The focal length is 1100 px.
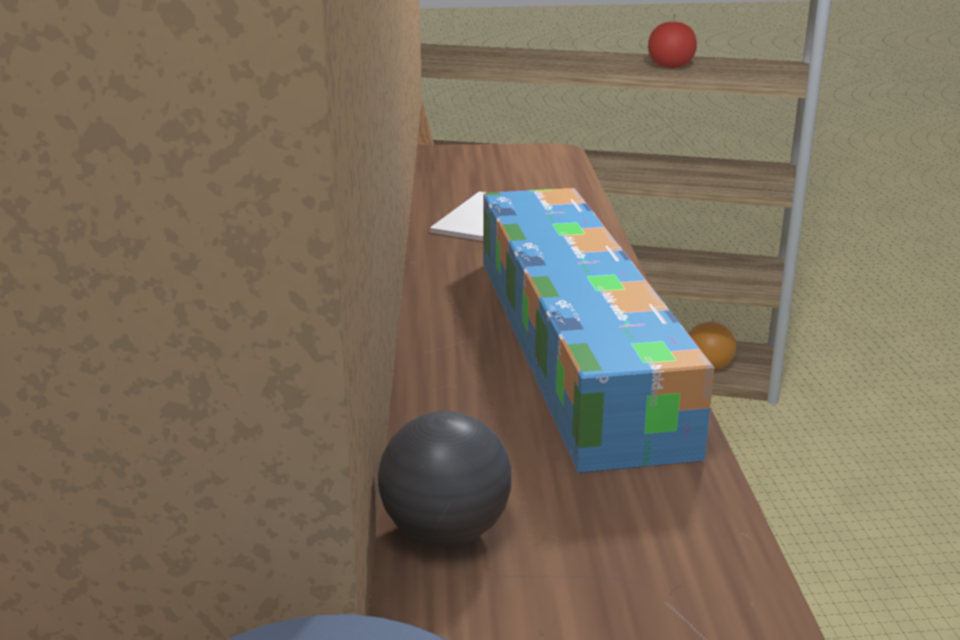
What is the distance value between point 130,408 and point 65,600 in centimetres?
5.8

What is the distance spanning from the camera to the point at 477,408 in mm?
406

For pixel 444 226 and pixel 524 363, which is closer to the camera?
pixel 524 363

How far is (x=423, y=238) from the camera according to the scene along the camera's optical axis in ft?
1.852

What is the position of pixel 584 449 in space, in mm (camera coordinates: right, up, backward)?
(34, -43, -363)

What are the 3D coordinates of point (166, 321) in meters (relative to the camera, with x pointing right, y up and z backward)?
(-0.067, 0.000, -0.237)

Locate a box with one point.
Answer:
(595, 335)

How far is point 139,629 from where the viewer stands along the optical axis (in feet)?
0.895

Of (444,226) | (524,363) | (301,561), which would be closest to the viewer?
(301,561)

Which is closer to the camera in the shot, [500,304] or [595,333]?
[595,333]

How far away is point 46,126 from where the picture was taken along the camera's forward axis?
219mm

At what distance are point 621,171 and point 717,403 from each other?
0.377 metres

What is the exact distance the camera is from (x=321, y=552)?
0.264 meters

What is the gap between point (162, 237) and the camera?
229 millimetres

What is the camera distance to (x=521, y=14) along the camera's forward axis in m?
4.699

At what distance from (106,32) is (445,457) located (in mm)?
150

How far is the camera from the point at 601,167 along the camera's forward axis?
5.462ft

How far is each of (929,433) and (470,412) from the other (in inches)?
53.26
